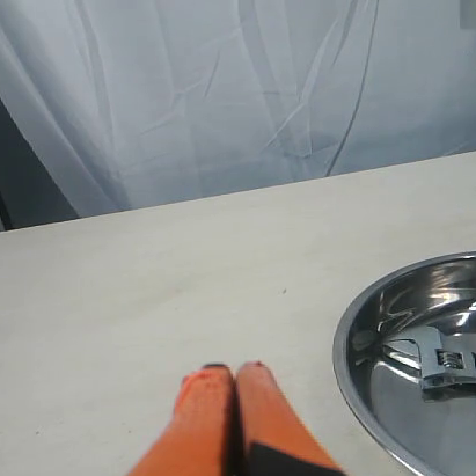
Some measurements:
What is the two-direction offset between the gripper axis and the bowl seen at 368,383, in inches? It's 3.6in to the right and 5.7in down in the gripper's frame.
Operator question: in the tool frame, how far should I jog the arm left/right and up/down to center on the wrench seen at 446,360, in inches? Move 5.6in to the right and 5.0in down.
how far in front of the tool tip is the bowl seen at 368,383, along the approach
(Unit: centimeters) Something like 22.5cm.
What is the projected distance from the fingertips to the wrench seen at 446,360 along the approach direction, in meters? Approx. 0.229m.
